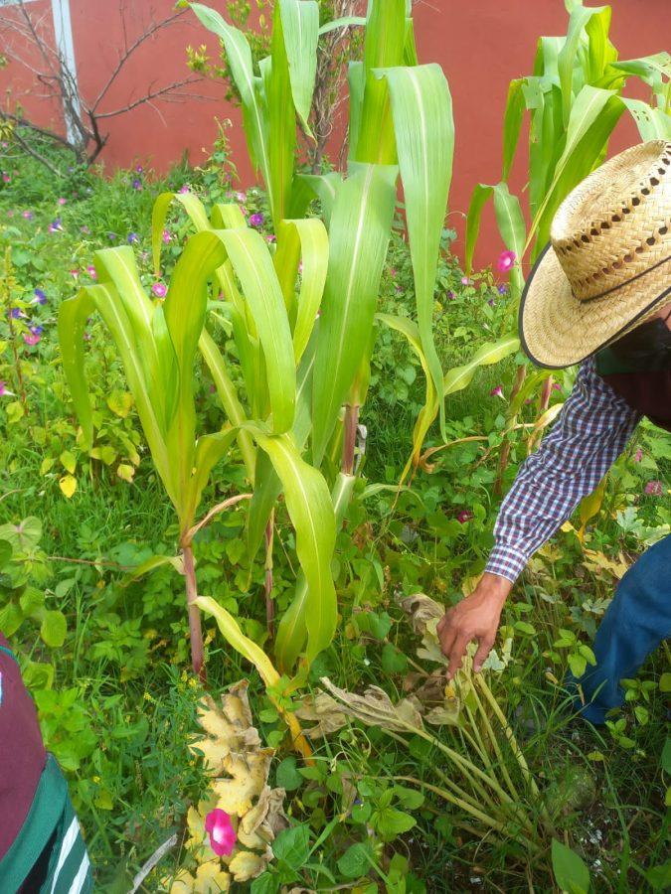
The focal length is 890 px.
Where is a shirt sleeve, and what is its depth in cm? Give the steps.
Location: (561, 471)
Edge pixels: (495, 572), (612, 389)
Span in pixels = √((612 − 495)² + (572 − 389)²) = 217 px
Actual span ≈ 34.5 cm
Depth = focal length × actual span / span in pixels = 890 × 34.5 / 217 = 141.5 cm
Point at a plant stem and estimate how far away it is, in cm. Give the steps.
Location: (194, 614)
Edge pixels: (186, 543), (202, 681)
Span in pixels = √((202 − 186)² + (681 − 543)²) = 139 px
Actual span ≈ 22.0 cm
Depth = focal length × actual span / span in pixels = 890 × 22.0 / 139 = 140.9 cm
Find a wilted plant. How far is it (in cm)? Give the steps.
Location: (464, 749)
Edge pixels: (323, 677), (550, 830)
Span in pixels = √((550 − 323)² + (830 − 677)²) = 274 px
Actual span ≈ 42.9 cm
Depth = focal length × actual span / span in pixels = 890 × 42.9 / 274 = 139.3 cm
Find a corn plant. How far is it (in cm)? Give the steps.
Location: (174, 405)
Edge pixels: (126, 246), (317, 652)
Span in pixels = √((317 − 126)² + (652 − 246)²) = 449 px
Actual span ≈ 61.5 cm
Depth = focal length × actual span / span in pixels = 890 × 61.5 / 449 = 121.9 cm
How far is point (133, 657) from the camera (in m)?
1.478
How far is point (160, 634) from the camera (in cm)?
159.2
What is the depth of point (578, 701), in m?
1.550
